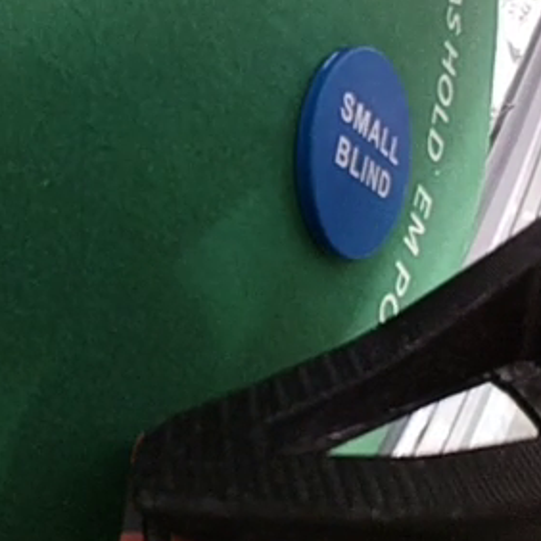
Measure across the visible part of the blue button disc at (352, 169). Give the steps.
Real span ≈ 4.6 cm
Opposite edges: (352, 48), (352, 258)
Span in the image = 258 − 48 = 210 px
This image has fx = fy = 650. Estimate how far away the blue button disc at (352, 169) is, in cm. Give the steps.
Depth = focal length × real span / span in the image = 650 × 4.6 / 210 = 14.2 cm
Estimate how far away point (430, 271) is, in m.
0.193
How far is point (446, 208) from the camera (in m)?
0.197
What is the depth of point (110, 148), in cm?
9.2
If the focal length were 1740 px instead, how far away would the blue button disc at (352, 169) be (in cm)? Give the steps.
Depth = focal length × real span / span in the image = 1740 × 4.6 / 210 = 38.1 cm
